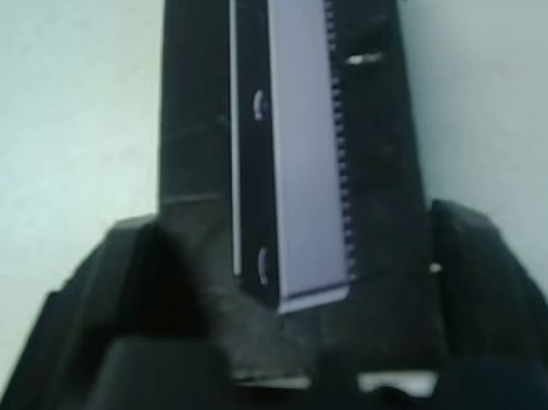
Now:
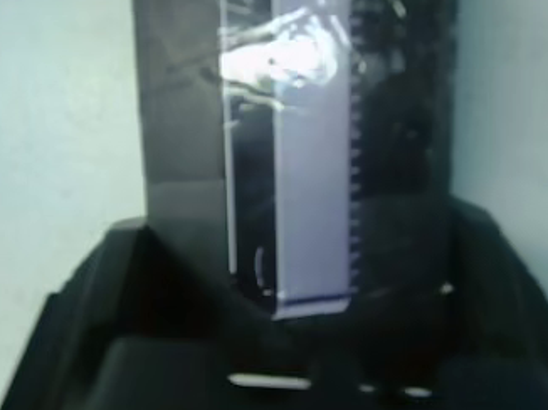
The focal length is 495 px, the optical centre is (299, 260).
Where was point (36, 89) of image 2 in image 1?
[109, 220]
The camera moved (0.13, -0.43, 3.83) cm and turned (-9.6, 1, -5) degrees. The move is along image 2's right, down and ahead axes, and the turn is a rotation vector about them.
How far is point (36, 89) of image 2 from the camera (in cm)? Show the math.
Match in image 1: (109, 220)
Lens distortion: small
With the camera's turn undone = (109, 220) rotated by (9.6, -1, 5) degrees = (101, 116)
Parallax in x = 101 - 36 = 65 px
Pixels from centre = 101 - 299 = -198 px
Depth = (focal length * move right - pixels from centre * move ahead) / parallax = (495 * 0.13 - (-198) * 3.83) / 65 = (64.35 - (-758.34)) / 65 = 822.69 / 65 = 12.7 cm
